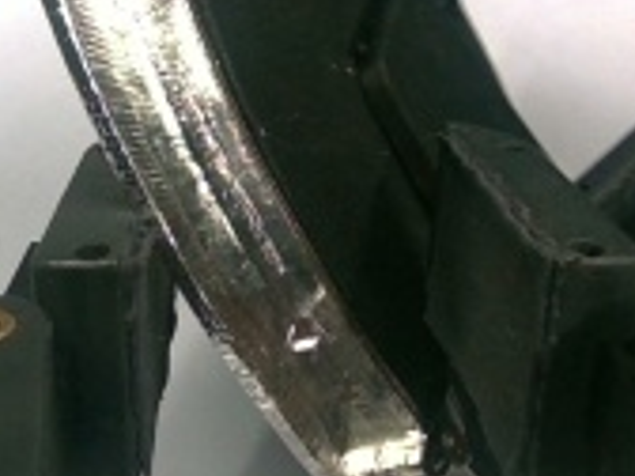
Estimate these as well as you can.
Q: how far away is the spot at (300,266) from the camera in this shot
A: 9.1 centimeters
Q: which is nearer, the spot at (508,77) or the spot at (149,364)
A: the spot at (149,364)
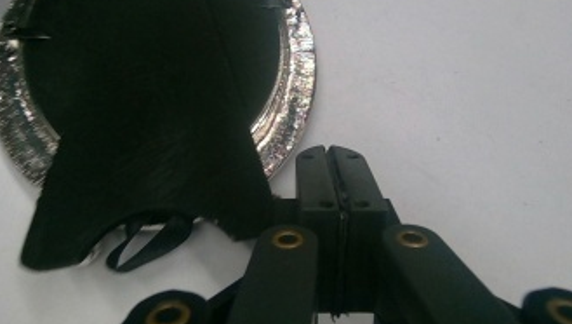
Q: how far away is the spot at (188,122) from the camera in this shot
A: 13.0 centimeters
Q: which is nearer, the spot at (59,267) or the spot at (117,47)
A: the spot at (59,267)
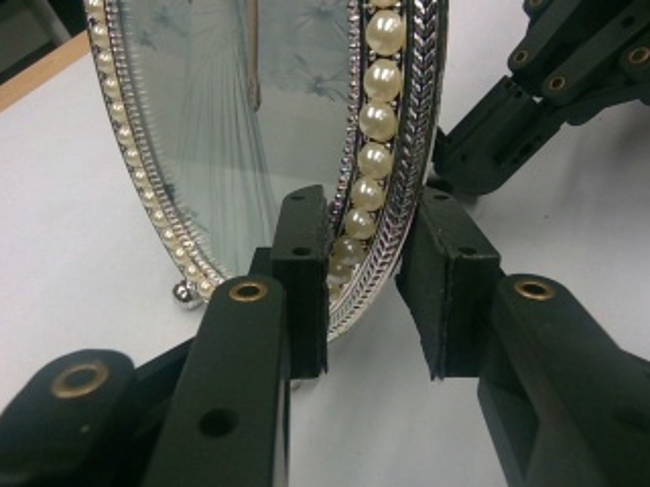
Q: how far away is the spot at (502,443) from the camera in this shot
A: 7.5 centimeters
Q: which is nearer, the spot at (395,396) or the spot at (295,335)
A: the spot at (295,335)
